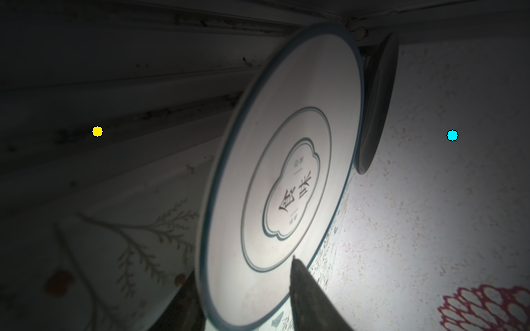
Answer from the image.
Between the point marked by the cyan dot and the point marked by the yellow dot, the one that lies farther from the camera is the point marked by the cyan dot.
